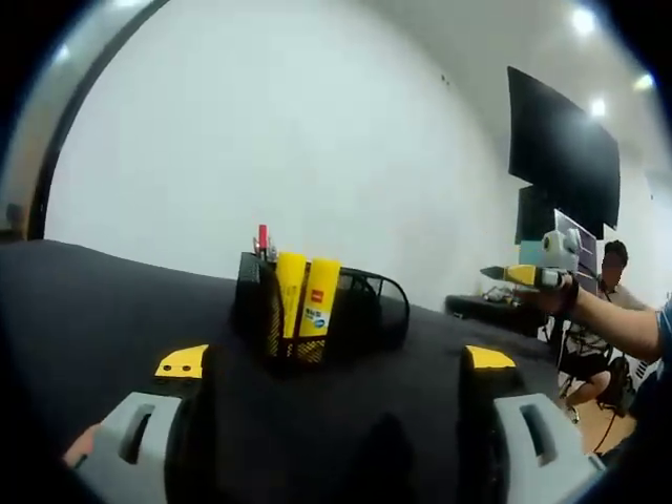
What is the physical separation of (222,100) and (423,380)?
0.76 metres

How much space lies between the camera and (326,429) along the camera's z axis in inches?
4.52

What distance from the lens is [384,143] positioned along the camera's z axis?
2.743ft

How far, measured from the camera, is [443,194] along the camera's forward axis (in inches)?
43.55

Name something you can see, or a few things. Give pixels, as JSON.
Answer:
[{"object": "black table", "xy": [95, 305]}, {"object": "black mesh holder", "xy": [352, 310]}]

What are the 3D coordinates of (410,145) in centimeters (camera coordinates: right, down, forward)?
(32.5, -51.1, 92.6)

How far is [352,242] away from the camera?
79.0cm

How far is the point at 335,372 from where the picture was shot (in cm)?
20.5

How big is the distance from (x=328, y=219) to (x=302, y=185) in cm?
14.2

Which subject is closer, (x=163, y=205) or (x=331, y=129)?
(x=163, y=205)

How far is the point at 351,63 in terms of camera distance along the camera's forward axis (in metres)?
0.69

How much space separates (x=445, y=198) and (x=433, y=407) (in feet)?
3.86

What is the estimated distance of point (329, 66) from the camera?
0.63 meters

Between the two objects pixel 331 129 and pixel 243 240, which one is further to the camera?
pixel 331 129

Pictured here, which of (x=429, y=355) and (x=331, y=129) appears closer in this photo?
(x=429, y=355)

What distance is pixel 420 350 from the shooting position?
0.986 feet

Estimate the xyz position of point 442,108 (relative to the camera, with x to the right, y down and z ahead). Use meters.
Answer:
(0.643, -0.920, 1.083)

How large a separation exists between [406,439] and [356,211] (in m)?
0.73
